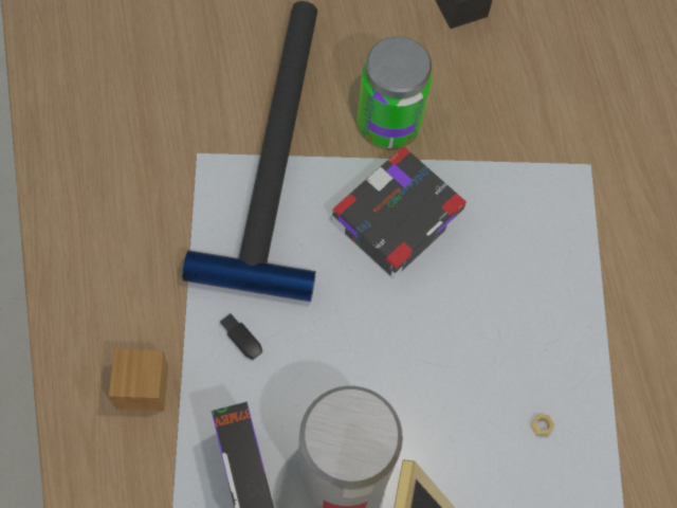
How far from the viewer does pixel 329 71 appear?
3.311ft

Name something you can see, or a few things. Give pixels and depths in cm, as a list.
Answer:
- USB stick (241,337): 89.3 cm
- cube (139,379): 84.4 cm
- hammer (268,185): 92.9 cm
- nut (546,420): 87.9 cm

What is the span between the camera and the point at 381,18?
3.397 feet

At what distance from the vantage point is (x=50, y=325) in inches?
35.39

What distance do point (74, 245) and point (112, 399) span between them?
15.6cm

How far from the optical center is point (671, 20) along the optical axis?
3.443 feet

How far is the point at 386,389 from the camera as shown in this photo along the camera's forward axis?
0.888 m

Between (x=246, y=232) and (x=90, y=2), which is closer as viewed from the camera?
(x=246, y=232)

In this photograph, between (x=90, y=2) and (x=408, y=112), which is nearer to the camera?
(x=408, y=112)

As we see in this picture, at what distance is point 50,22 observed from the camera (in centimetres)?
101.7

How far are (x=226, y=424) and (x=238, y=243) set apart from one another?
19.2cm

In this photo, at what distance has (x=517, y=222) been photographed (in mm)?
954

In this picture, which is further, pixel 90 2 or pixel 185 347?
pixel 90 2

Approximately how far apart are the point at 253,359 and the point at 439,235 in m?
0.197

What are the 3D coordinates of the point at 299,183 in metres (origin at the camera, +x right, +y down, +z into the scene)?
(-0.035, -0.063, 0.960)

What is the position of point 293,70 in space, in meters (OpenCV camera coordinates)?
(-0.041, -0.167, 0.977)

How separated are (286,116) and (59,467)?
1.169 ft

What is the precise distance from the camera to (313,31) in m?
1.008
